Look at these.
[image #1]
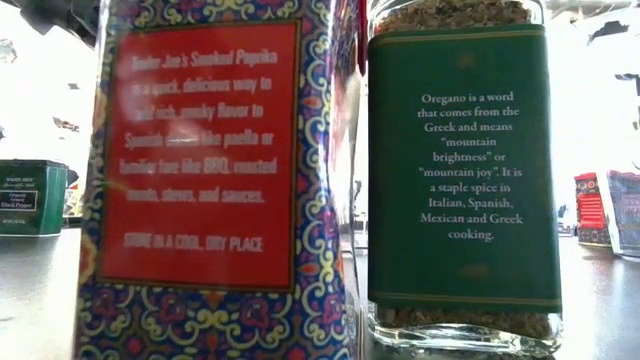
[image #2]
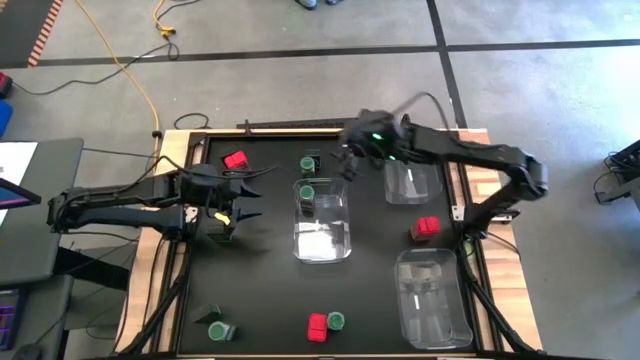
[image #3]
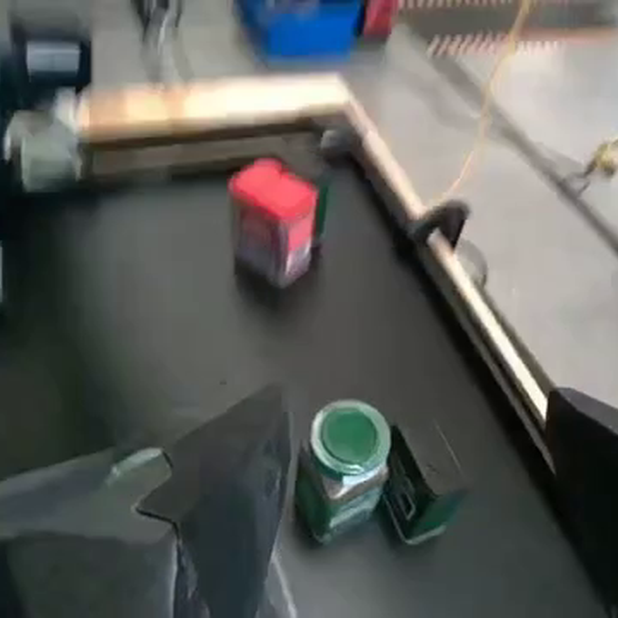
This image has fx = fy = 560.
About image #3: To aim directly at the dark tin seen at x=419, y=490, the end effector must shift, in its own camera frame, down.
